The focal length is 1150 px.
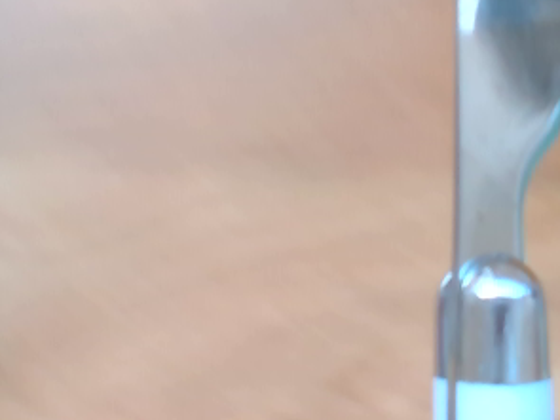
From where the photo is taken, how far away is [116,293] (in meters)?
0.232

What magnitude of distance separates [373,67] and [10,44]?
2.89 inches

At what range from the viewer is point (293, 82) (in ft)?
0.762

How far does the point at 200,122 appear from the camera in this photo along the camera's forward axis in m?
0.232

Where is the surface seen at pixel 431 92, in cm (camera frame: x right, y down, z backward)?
(3.1, -2.4, -23.5)

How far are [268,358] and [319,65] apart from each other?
6.0 centimetres

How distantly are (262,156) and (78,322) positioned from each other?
5.0 cm

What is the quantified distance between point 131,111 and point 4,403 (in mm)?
64

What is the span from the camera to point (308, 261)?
0.767 feet

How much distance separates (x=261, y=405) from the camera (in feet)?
0.769

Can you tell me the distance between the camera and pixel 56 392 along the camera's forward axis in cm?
23.2

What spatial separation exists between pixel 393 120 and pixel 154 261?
0.056 m

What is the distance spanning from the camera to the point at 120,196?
0.759 ft

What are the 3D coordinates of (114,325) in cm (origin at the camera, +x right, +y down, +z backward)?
(-3.3, 2.3, -23.2)

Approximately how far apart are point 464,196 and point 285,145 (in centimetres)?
3.8

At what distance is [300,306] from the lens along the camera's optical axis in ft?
0.768

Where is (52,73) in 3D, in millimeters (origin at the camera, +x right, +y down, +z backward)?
(-46, -28, -229)

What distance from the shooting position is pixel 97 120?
0.756 feet
